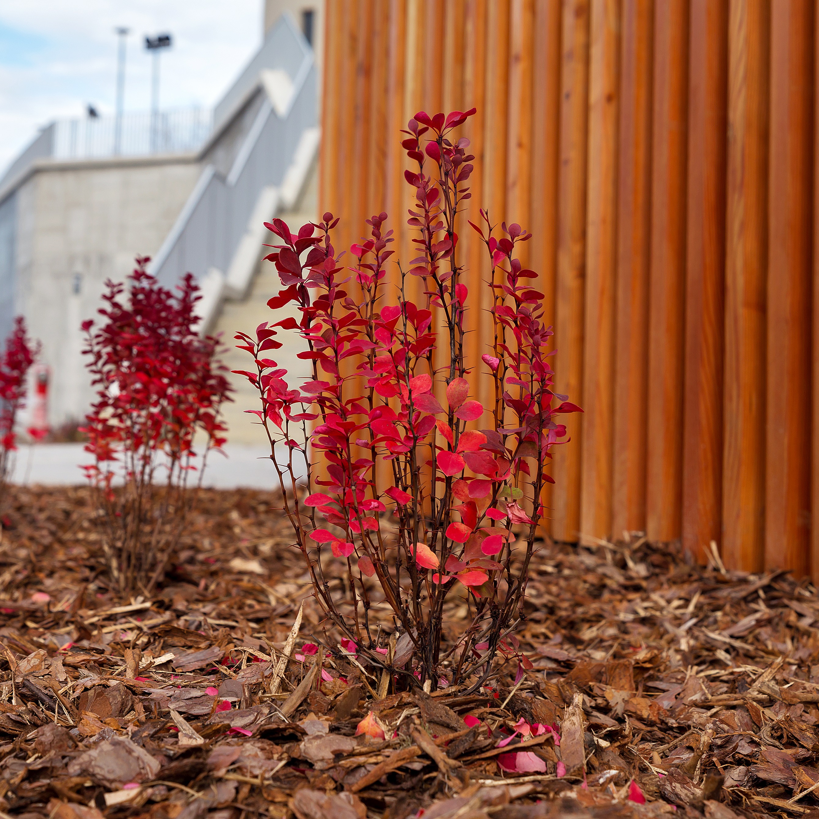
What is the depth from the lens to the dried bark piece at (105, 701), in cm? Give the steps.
Edges: (78, 707), (132, 697)
True size parallel to the image plane ≈ 10.6 cm
Size in the image = √((132 - 78)² + (707 - 697)²) = 55 px
Focal length ≈ 790 px
Depth = focal length × true size / size in the image = 790 × 10.6 / 55 = 152.3 cm
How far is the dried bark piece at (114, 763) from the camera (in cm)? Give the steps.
Edges: (67, 766), (160, 766)
True size parallel to the image plane ≈ 14.3 cm
Size in the image = 160 - 67 = 93 px
Depth = focal length × true size / size in the image = 790 × 14.3 / 93 = 121.5 cm
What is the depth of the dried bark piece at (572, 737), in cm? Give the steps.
Edges: (575, 693), (578, 767)
True size parallel to the image plane ≈ 13.2 cm
Size in the image = √((578 - 575)² + (767 - 693)²) = 74 px
Depth = focal length × true size / size in the image = 790 × 13.2 / 74 = 140.9 cm
